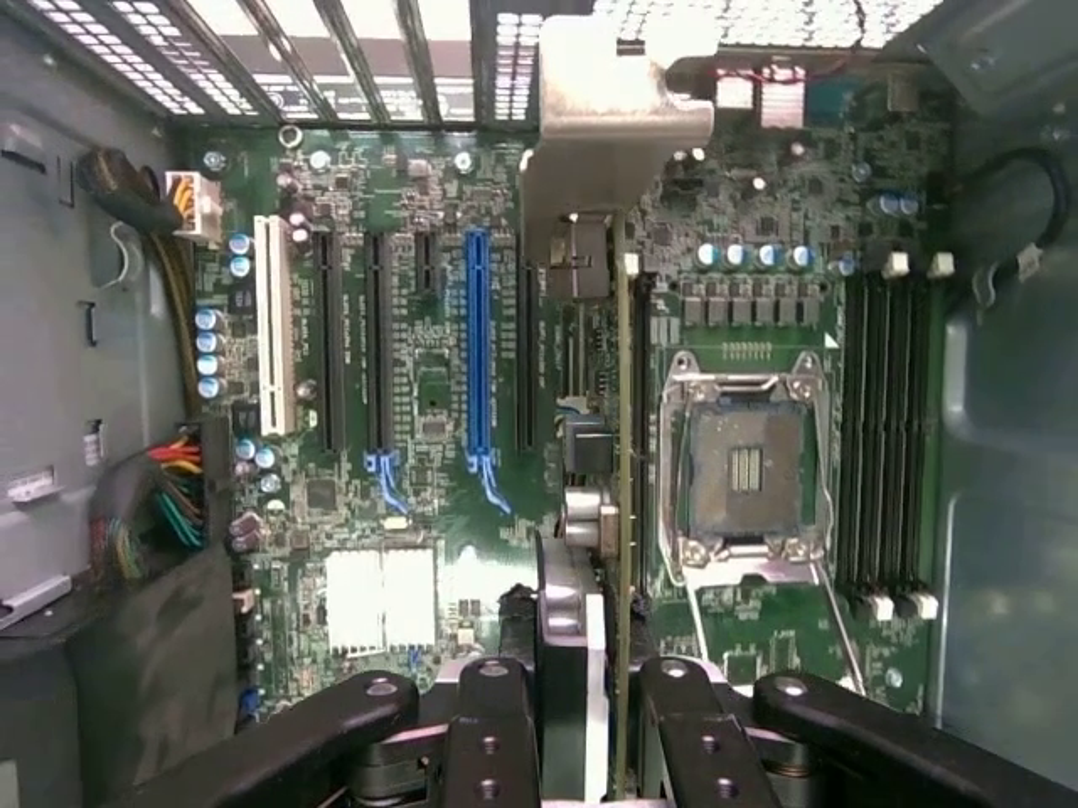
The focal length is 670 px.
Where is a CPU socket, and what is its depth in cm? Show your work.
Position in the image: (740, 465)
Edges: (742, 375), (745, 578)
Size in the image = √((745 - 742)² + (578 - 375)²) = 203 px
True size ≈ 8.7 cm
Distance from the camera = focal length · true size / size in the image = 670 · 8.7 / 203 = 28.7 cm
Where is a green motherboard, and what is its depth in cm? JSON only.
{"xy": [420, 505], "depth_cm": 28.1}
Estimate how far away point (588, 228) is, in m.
0.122
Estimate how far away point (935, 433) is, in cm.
29.5
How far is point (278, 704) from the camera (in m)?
0.284
